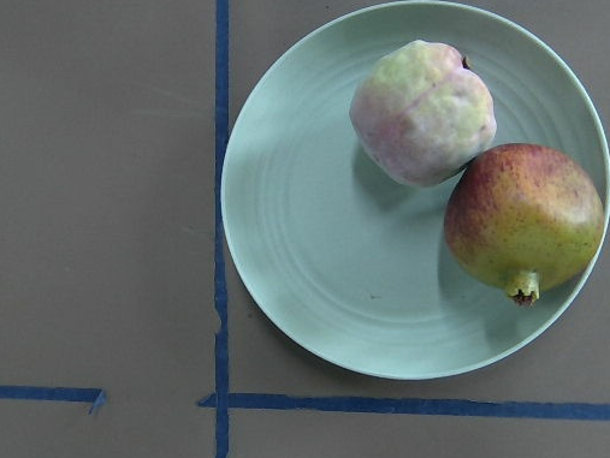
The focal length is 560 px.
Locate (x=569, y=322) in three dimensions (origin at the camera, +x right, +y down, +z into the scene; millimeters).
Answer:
(160, 57, 341)

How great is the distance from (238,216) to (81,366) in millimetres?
168

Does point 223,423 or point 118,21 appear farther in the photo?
point 118,21

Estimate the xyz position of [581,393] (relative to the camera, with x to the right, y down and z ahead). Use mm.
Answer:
(165, 99, 336)

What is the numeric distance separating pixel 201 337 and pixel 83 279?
4.05 inches

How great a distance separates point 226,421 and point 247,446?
2.2 cm

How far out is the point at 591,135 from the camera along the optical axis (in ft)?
1.06

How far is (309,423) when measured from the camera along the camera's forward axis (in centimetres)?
36.7

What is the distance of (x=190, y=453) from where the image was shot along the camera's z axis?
0.38 meters

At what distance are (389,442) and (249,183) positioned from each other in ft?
0.63

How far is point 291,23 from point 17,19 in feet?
0.75

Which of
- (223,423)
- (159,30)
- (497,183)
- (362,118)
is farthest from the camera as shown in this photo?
(159,30)

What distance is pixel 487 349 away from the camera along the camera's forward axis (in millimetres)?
323

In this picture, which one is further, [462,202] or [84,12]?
[84,12]

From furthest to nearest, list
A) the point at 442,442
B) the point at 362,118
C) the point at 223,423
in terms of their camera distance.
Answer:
1. the point at 223,423
2. the point at 442,442
3. the point at 362,118

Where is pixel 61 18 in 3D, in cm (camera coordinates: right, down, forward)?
(-19.1, -16.5, 43.4)

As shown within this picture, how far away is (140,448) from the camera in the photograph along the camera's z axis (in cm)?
38.9

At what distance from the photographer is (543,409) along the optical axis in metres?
0.34

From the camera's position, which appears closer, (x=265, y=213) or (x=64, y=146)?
(x=265, y=213)

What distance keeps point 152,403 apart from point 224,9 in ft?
0.95

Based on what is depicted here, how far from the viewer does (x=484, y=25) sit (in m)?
0.34

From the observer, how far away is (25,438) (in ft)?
1.34

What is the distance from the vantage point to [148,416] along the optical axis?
1.280 ft
